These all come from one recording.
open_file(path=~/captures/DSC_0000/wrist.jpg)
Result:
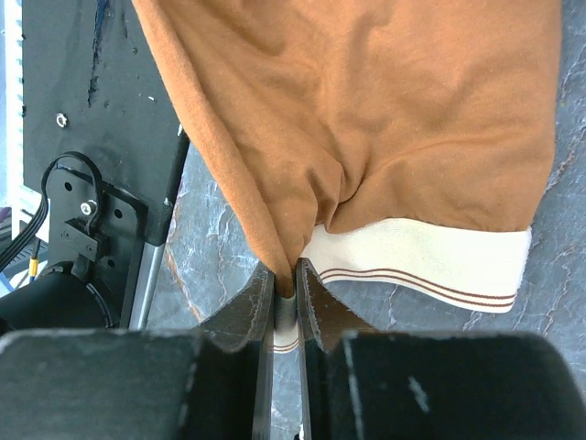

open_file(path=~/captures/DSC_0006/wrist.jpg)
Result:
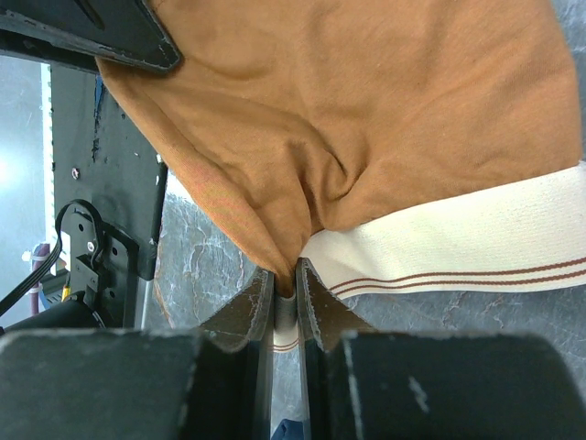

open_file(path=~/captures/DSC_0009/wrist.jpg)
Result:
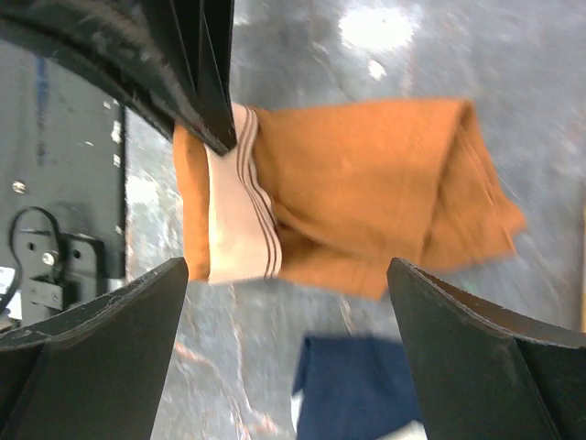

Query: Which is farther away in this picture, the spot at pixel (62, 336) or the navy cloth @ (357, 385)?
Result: the navy cloth @ (357, 385)
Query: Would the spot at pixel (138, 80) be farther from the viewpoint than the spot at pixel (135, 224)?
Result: no
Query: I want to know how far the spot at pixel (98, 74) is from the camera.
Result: 123 millimeters or so.
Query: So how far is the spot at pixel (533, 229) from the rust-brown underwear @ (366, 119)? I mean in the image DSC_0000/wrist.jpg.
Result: They're about 89 millimeters apart.
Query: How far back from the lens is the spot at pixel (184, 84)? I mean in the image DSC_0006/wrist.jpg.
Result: Somewhere near 176 millimeters.
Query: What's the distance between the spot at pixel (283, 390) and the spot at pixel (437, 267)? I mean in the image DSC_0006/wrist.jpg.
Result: approx 140 millimeters
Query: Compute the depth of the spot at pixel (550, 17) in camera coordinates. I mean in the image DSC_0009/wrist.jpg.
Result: 158 millimeters, roughly.
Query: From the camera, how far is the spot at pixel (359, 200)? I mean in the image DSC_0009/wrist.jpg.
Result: Approximately 174 millimeters.
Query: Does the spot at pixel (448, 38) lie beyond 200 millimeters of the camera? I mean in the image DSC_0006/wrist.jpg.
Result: no
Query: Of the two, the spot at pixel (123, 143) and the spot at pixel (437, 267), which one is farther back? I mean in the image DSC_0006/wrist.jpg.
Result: I'd go with the spot at pixel (123, 143).
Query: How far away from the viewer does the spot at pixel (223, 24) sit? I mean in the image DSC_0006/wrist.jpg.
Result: Its depth is about 162 millimeters.
